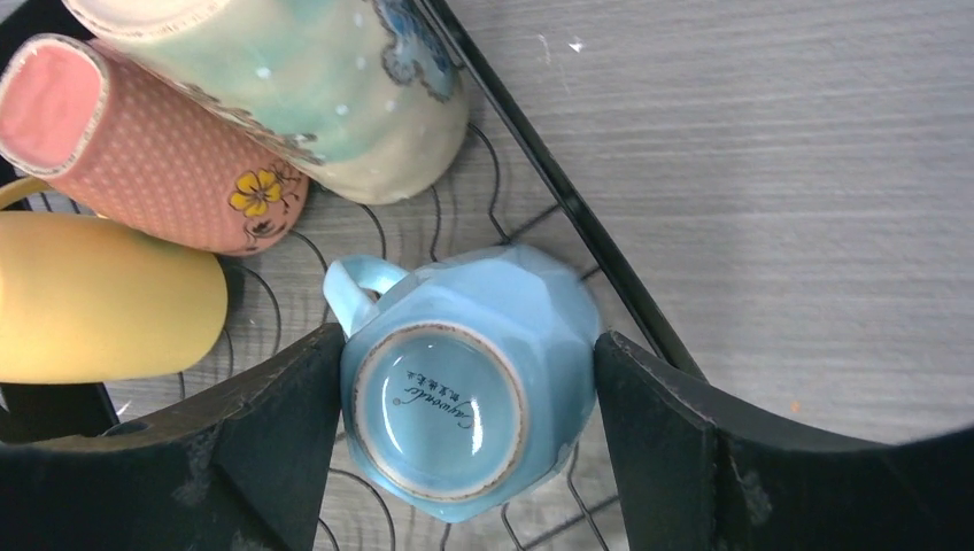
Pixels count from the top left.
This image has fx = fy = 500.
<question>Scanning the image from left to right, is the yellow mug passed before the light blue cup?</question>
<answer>Yes.</answer>
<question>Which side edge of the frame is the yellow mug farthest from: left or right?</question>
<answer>Right.</answer>
